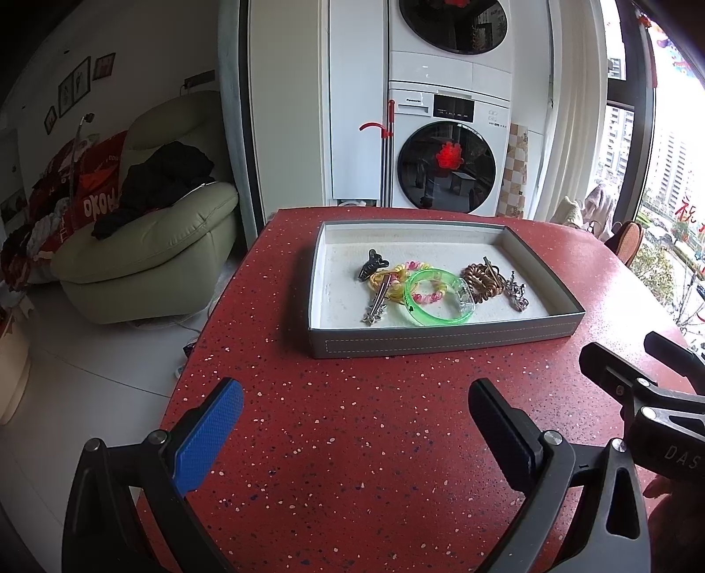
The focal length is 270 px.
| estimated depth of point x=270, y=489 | 14cm. |
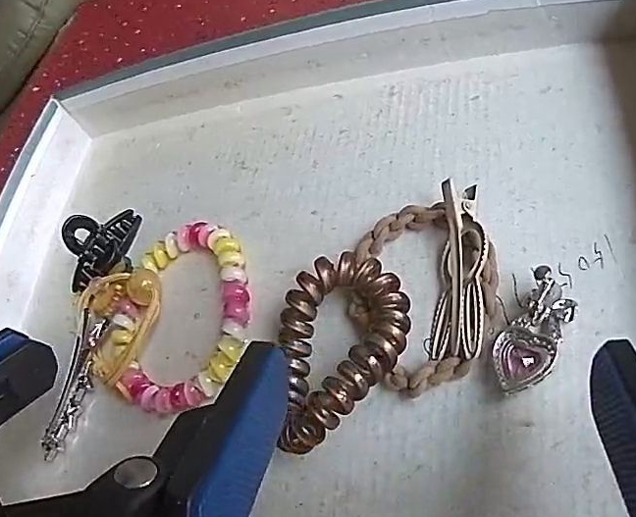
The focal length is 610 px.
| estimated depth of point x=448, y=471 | 15cm. |
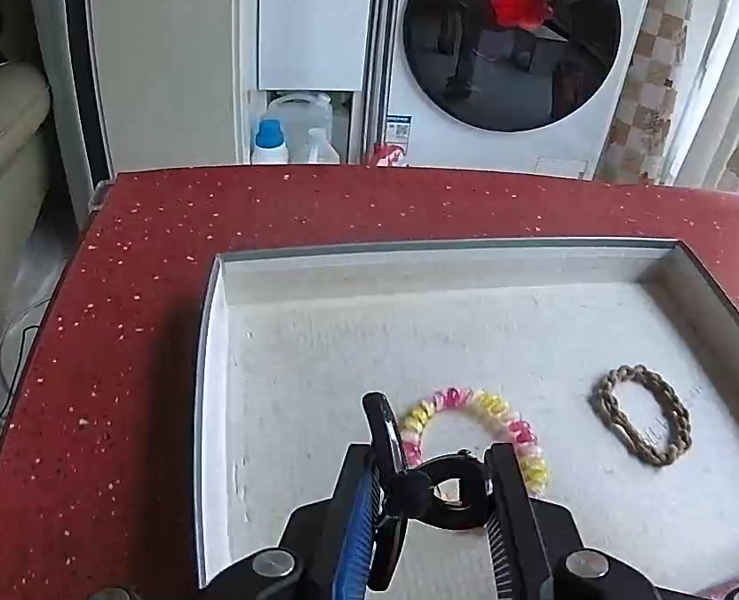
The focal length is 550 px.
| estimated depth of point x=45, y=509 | 20cm. |
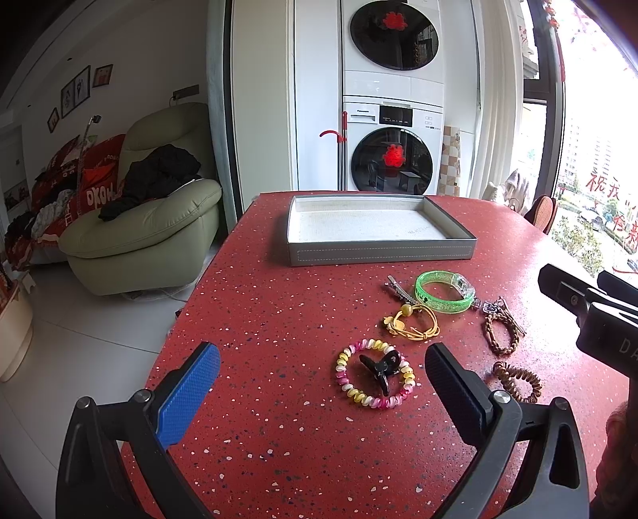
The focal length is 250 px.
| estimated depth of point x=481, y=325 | 23cm. |
